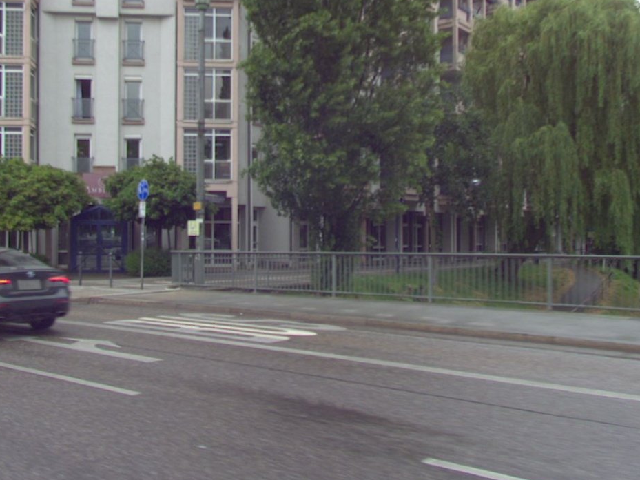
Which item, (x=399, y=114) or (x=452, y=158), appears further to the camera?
(x=452, y=158)

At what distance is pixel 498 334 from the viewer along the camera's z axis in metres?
10.7

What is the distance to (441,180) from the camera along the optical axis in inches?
1188

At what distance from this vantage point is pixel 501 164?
33.3 meters

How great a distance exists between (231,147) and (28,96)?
950 centimetres

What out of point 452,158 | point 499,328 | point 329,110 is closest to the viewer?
point 499,328

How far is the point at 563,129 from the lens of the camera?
3171 cm

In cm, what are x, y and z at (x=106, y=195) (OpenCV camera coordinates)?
(-973, -192, 3048)

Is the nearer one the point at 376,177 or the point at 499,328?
the point at 499,328

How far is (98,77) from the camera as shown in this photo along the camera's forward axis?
3160 centimetres

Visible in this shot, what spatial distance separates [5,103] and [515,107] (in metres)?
23.8

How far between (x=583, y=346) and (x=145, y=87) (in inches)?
1054

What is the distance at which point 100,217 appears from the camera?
110ft

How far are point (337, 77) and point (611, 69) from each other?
1726cm

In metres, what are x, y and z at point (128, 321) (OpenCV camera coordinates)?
(-3.52, 1.46, 12.42)

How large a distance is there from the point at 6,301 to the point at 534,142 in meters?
27.5

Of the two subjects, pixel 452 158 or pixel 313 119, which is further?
pixel 452 158

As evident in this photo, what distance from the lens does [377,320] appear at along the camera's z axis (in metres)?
11.9

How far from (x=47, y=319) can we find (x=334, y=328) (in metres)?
4.79

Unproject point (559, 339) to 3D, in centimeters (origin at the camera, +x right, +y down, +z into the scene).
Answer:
(337, 137, 1019)

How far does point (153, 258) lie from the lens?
90.2 ft

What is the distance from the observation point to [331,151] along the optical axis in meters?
21.3

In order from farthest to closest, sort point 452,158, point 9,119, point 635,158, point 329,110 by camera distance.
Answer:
point 452,158 → point 635,158 → point 9,119 → point 329,110
